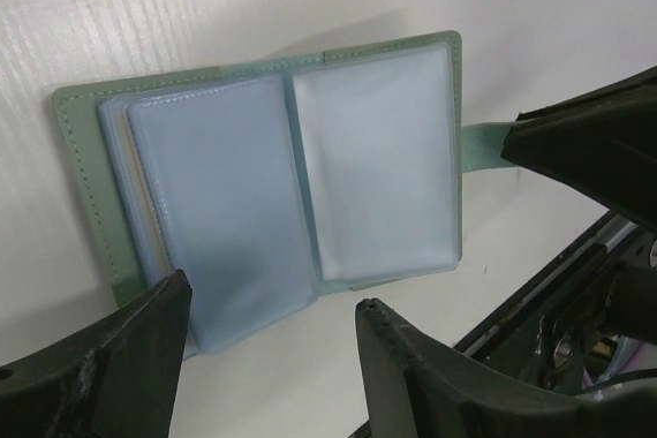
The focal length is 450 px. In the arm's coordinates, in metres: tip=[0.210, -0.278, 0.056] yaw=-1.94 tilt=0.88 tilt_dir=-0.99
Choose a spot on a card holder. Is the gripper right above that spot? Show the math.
Card holder: at (225, 201)
Going straight down, the gripper lands at: (230, 289)
Offset right in the picture ≈ -0.002 m
Offset up in the picture ≈ 0.033 m
Picture right, in the arm's axes = (cos(yaw), sin(yaw)) = (cos(-1.94), sin(-1.94)) = (-0.361, -0.933)
Picture up, in the arm's axes = (-sin(yaw), cos(yaw)) = (0.933, -0.361)
Move = offset right × picture right + offset up × picture up = -0.002 × (-0.361, -0.933) + 0.033 × (0.933, -0.361) = (0.032, -0.010) m
Goal = tip + move = (0.210, -0.278) + (0.032, -0.010) = (0.242, -0.288) m
Distance to move = √(0.032² + (-0.010)²) = 0.034 m
Lined up (within 0.02 m)? 0.034 ≥ 0.02, so no
